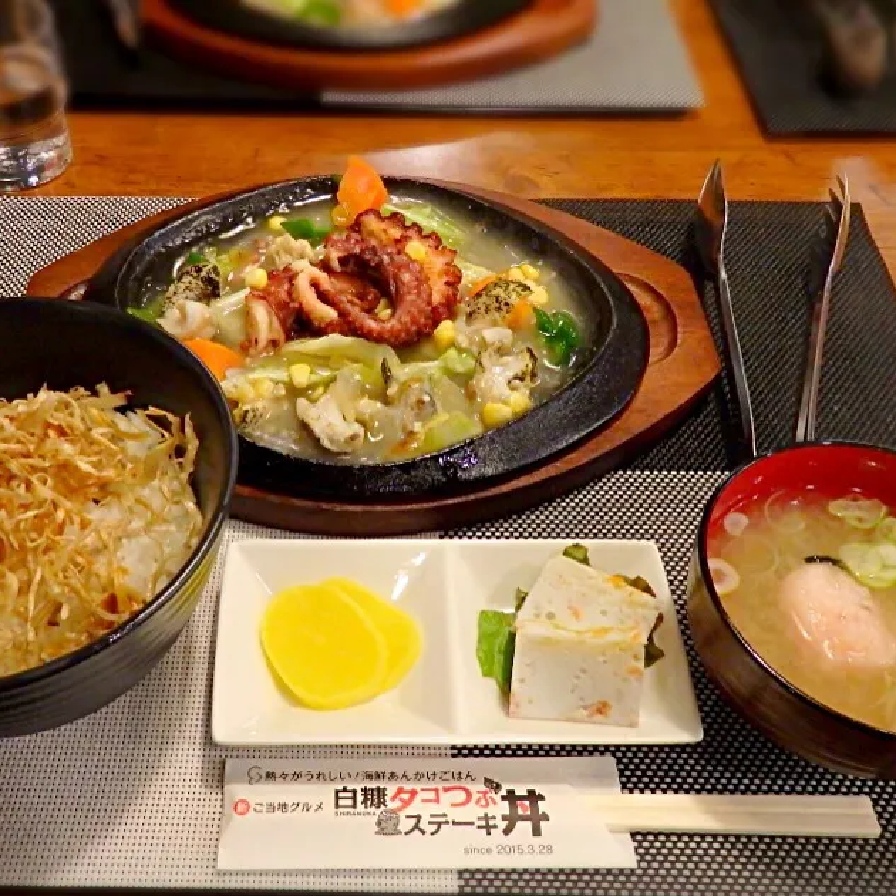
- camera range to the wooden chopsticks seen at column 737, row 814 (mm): 371
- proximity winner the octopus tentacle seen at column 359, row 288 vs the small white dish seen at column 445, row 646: small white dish
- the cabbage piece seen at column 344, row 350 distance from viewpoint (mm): 493
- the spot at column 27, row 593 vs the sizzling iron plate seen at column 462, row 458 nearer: spot at column 27, row 593
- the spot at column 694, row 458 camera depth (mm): 476
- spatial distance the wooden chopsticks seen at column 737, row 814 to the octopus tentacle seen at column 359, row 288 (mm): 267
